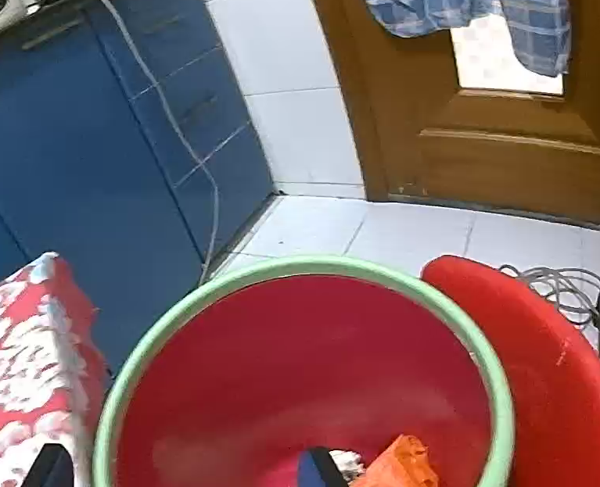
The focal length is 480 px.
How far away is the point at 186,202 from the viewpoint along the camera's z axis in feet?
3.773

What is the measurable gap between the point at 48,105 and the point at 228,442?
2.365ft

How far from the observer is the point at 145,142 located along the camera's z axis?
101.9 centimetres

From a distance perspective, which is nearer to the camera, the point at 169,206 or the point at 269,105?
the point at 169,206

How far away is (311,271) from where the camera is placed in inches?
13.47

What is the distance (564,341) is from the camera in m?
0.297

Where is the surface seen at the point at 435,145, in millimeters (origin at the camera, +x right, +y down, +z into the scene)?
(351, -254, 1182)

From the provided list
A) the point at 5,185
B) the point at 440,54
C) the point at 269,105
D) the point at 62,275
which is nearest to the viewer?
the point at 62,275

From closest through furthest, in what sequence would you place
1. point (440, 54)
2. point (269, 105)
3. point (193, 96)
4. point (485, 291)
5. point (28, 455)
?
1. point (28, 455)
2. point (485, 291)
3. point (440, 54)
4. point (193, 96)
5. point (269, 105)

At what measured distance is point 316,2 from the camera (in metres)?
1.049

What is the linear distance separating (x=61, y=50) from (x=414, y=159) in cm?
87.6

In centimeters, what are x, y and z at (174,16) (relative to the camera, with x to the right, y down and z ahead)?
(-27.3, -57.1, 106.4)

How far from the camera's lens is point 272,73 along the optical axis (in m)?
1.254

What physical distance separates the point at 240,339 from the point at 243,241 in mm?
1016

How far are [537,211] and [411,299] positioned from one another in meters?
1.010

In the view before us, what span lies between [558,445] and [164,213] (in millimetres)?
967

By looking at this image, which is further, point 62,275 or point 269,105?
point 269,105

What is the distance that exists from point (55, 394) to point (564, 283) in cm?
103.4

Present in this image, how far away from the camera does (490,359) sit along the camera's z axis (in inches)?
9.92

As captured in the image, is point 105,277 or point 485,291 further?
point 105,277

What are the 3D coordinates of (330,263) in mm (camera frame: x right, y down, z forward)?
(21, 14, 336)

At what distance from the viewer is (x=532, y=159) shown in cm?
107.3

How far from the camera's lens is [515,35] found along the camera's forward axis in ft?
2.780
